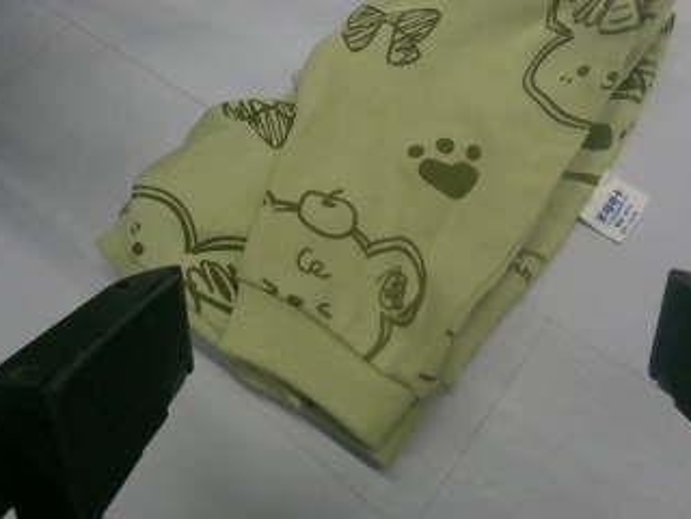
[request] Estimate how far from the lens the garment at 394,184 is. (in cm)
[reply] 17.9
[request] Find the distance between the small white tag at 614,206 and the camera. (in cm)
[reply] 18.5
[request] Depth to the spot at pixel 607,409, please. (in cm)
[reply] 16.0
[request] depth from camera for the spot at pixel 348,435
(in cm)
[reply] 15.7
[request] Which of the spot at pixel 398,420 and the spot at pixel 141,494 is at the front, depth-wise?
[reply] spot at pixel 398,420
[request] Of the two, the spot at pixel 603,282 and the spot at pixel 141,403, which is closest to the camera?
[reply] spot at pixel 141,403
